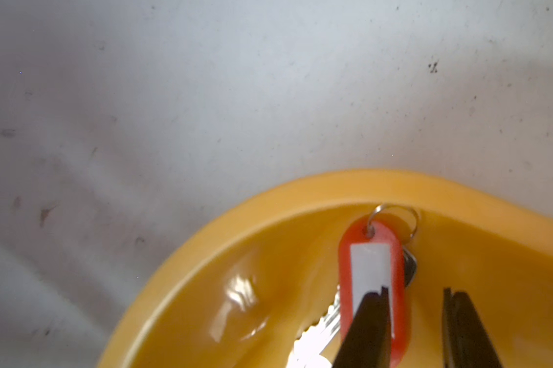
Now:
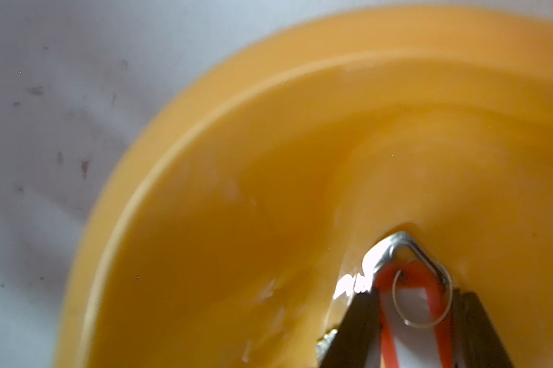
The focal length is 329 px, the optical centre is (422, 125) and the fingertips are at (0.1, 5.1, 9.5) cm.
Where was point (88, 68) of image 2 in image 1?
[73, 119]
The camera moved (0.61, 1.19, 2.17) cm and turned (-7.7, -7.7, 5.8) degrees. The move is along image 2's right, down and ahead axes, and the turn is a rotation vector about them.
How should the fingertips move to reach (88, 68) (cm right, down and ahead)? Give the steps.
In image 1: (73, 119)
Lens distortion: small
Corrected for the turn = (73, 119) rotated by (7.7, 7.7, -5.8) degrees = (153, 107)
Parallax in x = 153 - 88 = 65 px
Pixels from centre = 153 - 422 = -269 px
Depth = (focal length * move right - pixels from centre * move ahead) / parallax = (329 * 0.61 - (-269) * 2.17) / 65 = (200.69 - (-583.73)) / 65 = 784.42 / 65 = 12.1 cm
Right of the camera = (x - centre x) * depth / focal length = (88 - 422) * 12.1 / 329 = -12.3 cm
Down from the camera = (y - centre y) * depth / focal length = (68 - 125) * 12.1 / 329 = -2.1 cm
Offset = (right, down, depth) - fingertips = (-12.3, -2.1, 12.1) - (0.1, 5.1, 9.5) = (-12.4, -7.2, 2.6) cm
Between the fingers? no
